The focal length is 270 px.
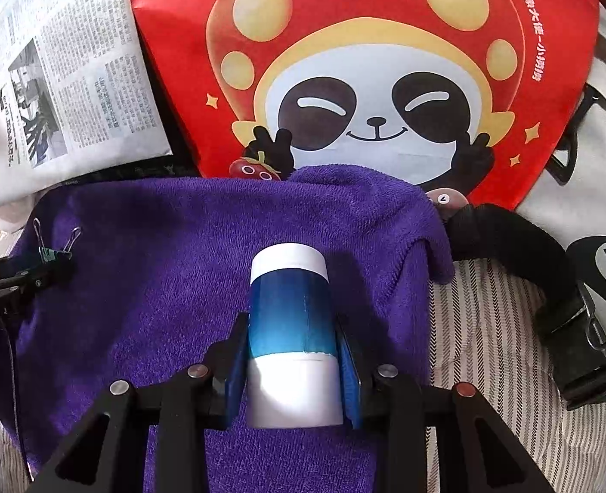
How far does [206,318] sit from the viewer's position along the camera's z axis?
0.132 metres

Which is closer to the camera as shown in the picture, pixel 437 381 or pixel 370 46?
pixel 370 46

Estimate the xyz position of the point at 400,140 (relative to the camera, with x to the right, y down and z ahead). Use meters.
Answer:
(0.048, -0.052, 0.116)

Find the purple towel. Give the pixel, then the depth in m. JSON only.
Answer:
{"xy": [218, 236], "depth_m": 0.154}

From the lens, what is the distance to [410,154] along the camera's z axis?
4.77 inches

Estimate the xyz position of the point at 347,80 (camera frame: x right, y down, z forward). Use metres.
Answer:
(0.020, -0.071, 0.097)

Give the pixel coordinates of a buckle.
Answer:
[583,355]

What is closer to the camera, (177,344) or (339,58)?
(339,58)

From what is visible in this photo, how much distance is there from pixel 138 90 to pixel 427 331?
0.181m

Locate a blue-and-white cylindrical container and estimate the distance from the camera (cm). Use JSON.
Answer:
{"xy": [290, 331], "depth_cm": 8.8}

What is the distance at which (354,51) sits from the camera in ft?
0.281

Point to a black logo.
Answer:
(590, 256)

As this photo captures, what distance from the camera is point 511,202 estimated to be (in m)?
0.133

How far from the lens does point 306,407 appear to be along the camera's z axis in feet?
0.242

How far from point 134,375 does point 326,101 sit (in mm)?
174

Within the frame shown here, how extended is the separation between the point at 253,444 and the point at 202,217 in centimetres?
12.9

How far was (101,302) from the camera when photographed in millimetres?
139

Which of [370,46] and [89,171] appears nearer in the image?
[370,46]

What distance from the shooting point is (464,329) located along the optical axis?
12.3 centimetres

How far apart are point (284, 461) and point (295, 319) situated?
0.237ft

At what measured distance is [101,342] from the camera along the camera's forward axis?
0.406ft
